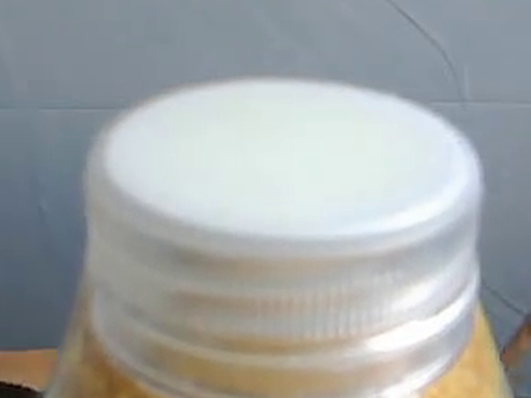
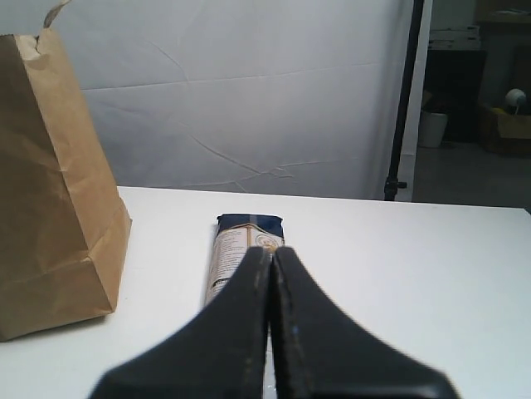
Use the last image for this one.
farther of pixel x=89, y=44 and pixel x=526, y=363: pixel x=89, y=44
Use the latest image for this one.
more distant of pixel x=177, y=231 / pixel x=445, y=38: pixel x=445, y=38
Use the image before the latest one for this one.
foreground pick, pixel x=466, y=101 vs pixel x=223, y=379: pixel x=223, y=379
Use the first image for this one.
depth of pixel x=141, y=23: 73 centimetres
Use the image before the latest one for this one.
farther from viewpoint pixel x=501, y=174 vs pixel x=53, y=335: pixel x=53, y=335
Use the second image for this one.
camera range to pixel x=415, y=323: 46 centimetres
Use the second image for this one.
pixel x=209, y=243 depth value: 60 centimetres
